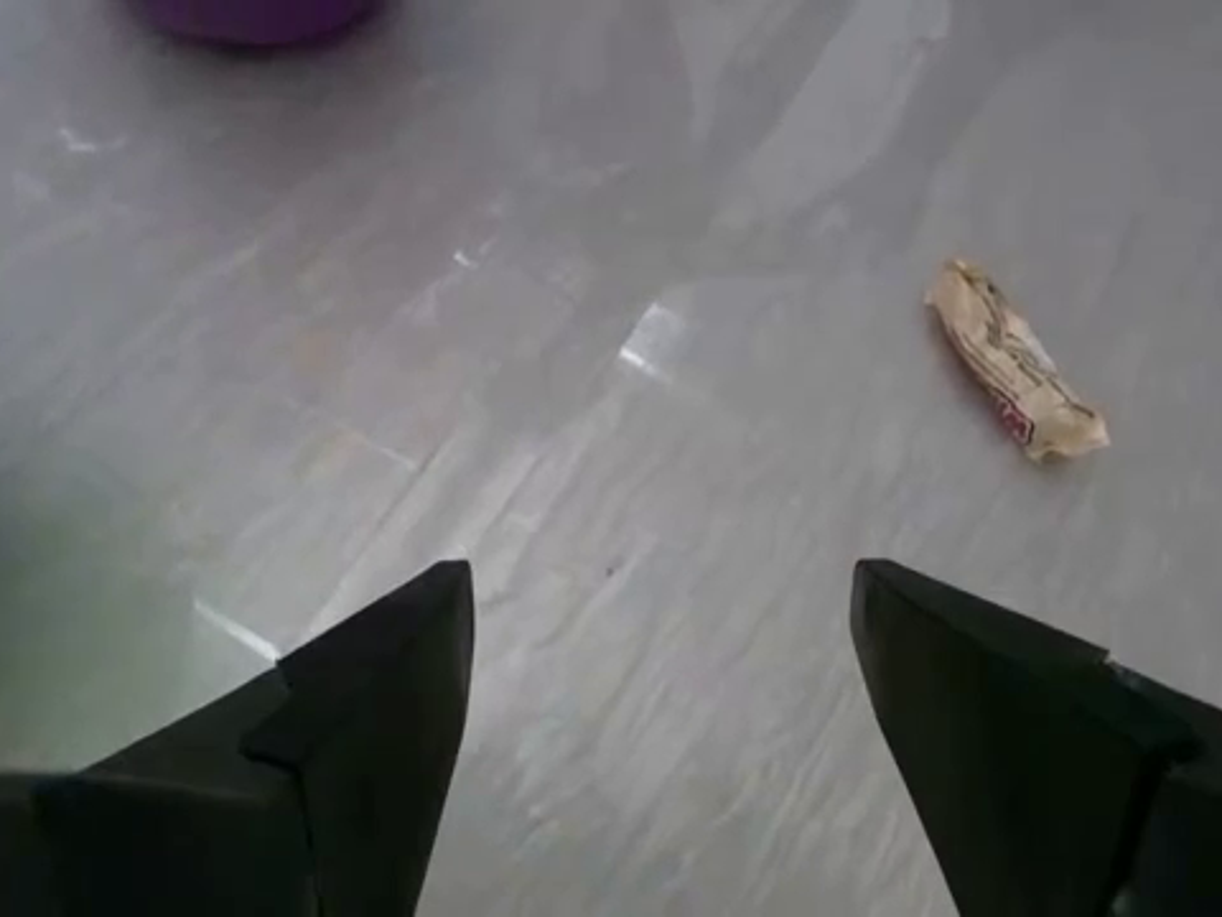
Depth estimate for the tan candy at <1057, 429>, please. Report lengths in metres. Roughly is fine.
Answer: 0.27 m
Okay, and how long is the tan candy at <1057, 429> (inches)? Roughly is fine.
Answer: 3 in
